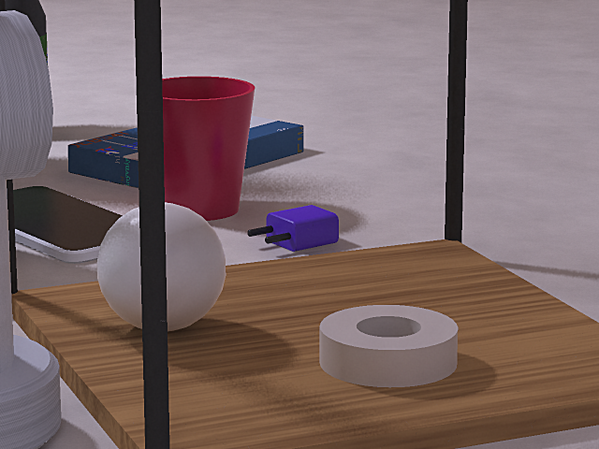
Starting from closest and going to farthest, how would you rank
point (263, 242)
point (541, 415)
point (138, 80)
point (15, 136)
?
point (138, 80), point (15, 136), point (541, 415), point (263, 242)

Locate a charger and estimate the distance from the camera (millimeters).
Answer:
(299,228), 1154 millimeters

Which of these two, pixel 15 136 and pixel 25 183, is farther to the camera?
pixel 25 183

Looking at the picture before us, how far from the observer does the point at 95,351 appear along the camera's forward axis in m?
0.949

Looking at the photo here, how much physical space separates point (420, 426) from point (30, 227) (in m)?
0.407

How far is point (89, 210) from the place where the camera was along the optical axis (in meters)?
1.221

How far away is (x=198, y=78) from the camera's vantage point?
1.262 meters

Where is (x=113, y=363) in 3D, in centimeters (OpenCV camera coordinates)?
(-9.2, 6.9, 93.2)

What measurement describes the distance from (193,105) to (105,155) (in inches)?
5.73

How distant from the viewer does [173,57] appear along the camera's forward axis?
176.3 centimetres

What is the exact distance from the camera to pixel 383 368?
0.897 meters

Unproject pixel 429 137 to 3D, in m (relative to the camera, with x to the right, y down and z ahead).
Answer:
(0.100, -0.067, 1.450)

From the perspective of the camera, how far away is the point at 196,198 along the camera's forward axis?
1219mm

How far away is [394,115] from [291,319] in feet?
1.815

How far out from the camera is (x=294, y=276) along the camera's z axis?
1.069m

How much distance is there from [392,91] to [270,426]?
31.35 inches

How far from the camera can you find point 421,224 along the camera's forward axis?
3.999 feet
